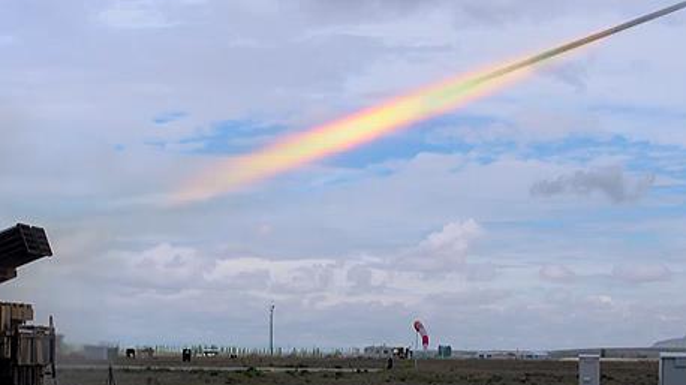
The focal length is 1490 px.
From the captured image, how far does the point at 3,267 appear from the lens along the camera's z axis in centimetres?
3782

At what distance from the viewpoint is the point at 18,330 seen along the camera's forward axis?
3706 centimetres

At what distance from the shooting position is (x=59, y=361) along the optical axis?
1935 inches

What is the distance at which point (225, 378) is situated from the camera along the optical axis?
220 feet

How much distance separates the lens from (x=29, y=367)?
1486 inches

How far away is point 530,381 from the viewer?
73.9 meters

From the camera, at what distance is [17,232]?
37.2 m

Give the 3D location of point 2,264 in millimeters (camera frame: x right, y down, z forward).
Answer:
(-8577, 1811, 37729)

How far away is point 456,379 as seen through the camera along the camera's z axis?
240 ft

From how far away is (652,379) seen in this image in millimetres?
79610
